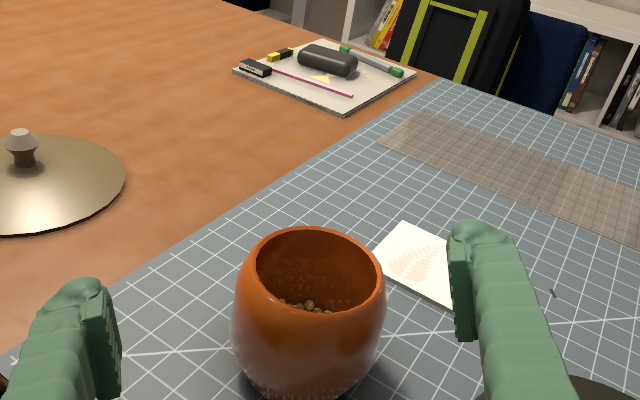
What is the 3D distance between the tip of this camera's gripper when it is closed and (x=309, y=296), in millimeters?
207

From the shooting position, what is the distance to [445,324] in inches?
18.36

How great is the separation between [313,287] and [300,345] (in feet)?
0.37

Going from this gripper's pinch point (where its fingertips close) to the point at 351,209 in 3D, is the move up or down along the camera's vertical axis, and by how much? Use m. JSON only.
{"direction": "up", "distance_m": 0.029}

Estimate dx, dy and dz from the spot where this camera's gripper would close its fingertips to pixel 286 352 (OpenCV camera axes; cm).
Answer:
(-0.5, 5.5, 9.7)

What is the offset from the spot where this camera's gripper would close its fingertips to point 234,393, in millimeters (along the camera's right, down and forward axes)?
(-46, 99, 148)

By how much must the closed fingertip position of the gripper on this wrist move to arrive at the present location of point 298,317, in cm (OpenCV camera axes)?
(0.2, 3.1, 8.8)

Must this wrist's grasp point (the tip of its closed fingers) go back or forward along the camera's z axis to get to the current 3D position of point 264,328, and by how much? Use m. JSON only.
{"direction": "forward", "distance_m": 0.096}

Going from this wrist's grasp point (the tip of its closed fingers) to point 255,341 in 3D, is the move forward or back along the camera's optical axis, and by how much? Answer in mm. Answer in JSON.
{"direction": "forward", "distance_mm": 107}

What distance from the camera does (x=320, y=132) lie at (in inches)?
29.29

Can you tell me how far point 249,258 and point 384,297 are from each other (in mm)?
93

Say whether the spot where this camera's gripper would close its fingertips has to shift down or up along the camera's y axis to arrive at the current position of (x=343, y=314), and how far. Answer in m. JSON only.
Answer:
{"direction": "down", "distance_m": 0.030}

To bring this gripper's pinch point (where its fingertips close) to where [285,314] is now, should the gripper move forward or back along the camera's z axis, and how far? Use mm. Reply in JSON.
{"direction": "forward", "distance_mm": 90}

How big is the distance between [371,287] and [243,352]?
0.339ft

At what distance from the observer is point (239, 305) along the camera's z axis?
34.4 cm

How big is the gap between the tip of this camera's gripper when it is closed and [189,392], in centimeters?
18.9

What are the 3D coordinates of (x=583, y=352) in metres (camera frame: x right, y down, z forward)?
(0.231, 0.134, 0.464)

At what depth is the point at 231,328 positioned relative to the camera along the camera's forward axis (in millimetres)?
367

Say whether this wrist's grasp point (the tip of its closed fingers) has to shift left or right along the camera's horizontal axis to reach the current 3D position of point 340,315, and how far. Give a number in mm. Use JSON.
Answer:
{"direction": "right", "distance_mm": 28}

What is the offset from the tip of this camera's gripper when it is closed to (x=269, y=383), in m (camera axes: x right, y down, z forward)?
(-0.018, 0.080, 0.115)
